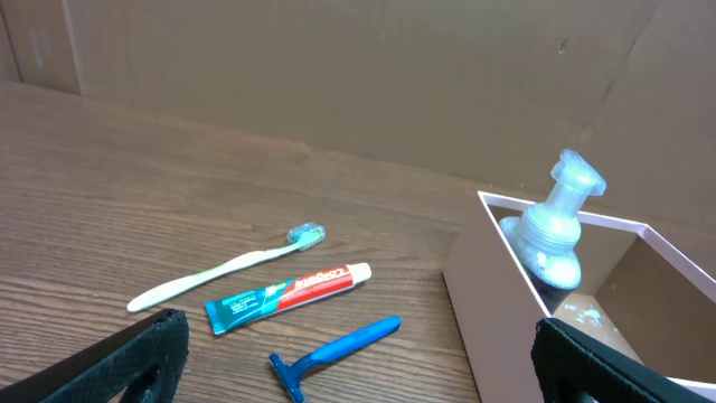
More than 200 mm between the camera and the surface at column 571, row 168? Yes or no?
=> Yes
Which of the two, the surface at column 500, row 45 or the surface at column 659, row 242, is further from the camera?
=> The surface at column 500, row 45
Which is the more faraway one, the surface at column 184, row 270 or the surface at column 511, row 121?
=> The surface at column 511, row 121
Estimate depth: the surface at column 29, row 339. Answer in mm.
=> Roughly 237 mm
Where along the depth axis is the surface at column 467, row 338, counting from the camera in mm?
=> Roughly 308 mm
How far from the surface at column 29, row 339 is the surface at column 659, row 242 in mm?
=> Roughly 516 mm
